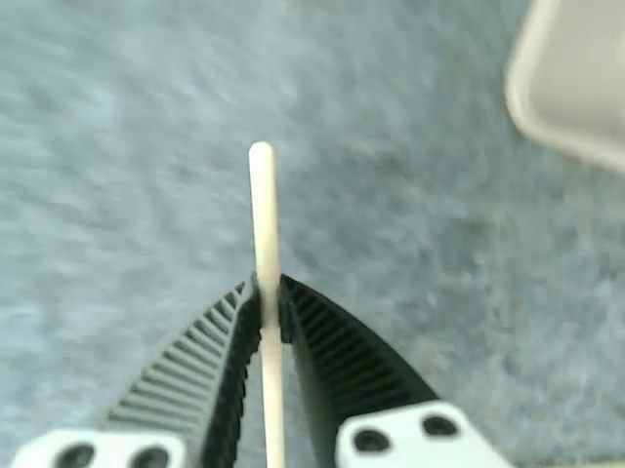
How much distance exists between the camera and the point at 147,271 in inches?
5.97

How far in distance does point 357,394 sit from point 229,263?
0.078 m

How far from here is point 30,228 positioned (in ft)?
0.484

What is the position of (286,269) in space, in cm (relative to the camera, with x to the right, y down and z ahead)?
(-0.9, 1.1, 15.3)

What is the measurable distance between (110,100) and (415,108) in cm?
9.6

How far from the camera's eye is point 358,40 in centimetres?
13.5

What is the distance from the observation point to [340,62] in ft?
0.448

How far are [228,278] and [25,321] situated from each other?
0.073 metres

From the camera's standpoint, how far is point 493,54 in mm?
137

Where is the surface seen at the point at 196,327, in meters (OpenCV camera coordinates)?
(-0.027, 0.021, 0.105)

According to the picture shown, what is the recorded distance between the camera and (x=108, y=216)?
0.146 m

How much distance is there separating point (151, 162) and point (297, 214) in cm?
5.0

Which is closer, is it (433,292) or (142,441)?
(142,441)

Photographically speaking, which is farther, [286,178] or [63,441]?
[286,178]

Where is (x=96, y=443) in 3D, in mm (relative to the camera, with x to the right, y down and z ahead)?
(-35, 33, 71)

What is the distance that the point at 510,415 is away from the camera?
0.567 ft

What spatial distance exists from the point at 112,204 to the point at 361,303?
9.1 centimetres

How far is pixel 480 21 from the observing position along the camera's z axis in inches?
5.30

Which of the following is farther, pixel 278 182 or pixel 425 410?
pixel 278 182

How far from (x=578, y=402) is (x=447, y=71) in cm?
13.6

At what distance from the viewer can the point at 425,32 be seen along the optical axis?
135 mm
